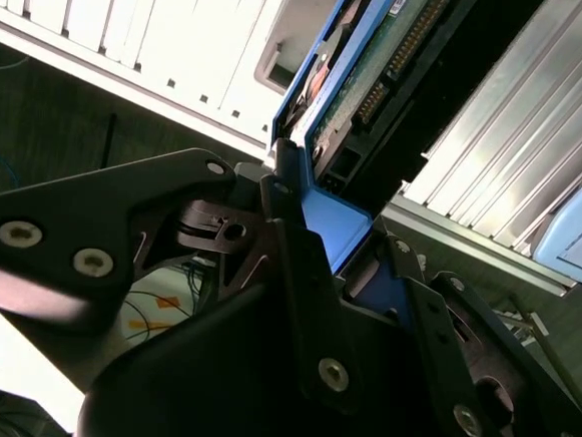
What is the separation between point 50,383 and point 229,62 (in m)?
0.426

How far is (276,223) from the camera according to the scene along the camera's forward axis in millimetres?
98

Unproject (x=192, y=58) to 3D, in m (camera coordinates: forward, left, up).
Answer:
(0.437, 0.109, 0.178)

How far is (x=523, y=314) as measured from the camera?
5.548 feet

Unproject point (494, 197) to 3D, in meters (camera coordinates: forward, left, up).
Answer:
(0.533, -0.275, 0.028)

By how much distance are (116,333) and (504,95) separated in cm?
50.7

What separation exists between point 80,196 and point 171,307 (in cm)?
156.2

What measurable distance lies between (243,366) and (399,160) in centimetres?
8.6

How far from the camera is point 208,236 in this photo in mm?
115

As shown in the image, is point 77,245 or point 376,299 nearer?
point 77,245

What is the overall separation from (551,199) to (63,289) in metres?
0.615

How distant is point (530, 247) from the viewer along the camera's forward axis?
1.814 feet

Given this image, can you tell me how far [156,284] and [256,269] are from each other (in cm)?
149.6

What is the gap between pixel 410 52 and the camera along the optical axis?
0.378 ft

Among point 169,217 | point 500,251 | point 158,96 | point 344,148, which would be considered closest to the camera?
point 169,217

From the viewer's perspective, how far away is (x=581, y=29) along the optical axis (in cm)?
42.1

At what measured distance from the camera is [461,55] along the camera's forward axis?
11.0cm

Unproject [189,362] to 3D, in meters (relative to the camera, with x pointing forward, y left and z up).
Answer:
(0.065, 0.016, -0.023)

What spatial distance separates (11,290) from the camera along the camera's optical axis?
0.063m

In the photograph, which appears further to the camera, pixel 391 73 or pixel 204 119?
pixel 204 119

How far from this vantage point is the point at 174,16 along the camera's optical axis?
414 millimetres

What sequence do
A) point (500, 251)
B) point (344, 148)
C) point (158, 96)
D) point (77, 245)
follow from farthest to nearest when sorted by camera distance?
point (500, 251)
point (158, 96)
point (344, 148)
point (77, 245)

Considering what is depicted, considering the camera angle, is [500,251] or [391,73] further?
[500,251]
